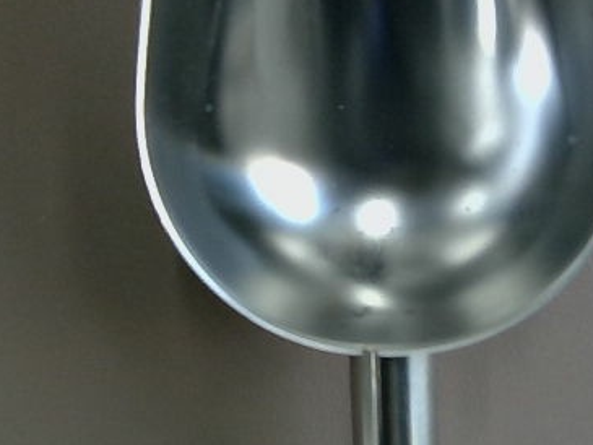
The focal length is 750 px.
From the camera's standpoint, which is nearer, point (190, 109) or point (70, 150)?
point (190, 109)

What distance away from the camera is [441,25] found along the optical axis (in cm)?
14.6

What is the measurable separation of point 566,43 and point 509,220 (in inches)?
1.49

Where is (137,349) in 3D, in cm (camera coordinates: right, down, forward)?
(-4.2, 3.4, 20.3)

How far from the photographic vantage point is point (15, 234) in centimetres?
20.1

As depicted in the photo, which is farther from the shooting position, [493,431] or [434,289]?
[493,431]

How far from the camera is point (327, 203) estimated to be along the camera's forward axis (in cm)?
15.5

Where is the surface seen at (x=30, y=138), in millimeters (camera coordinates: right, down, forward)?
(-69, -22, 197)

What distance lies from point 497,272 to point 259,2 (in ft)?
0.242

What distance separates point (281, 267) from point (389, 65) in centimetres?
4.7

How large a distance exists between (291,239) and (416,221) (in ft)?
0.086

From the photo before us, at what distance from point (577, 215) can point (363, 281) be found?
47mm

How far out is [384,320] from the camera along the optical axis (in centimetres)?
15.8

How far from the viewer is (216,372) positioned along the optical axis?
0.202 metres

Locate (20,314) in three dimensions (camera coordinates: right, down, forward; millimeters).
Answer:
(-73, 24, 203)

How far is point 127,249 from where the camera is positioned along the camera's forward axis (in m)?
0.199

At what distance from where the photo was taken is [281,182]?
15.4 cm

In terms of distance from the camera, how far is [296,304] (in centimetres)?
15.8

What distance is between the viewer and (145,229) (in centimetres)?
19.8

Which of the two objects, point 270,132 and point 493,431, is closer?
point 270,132
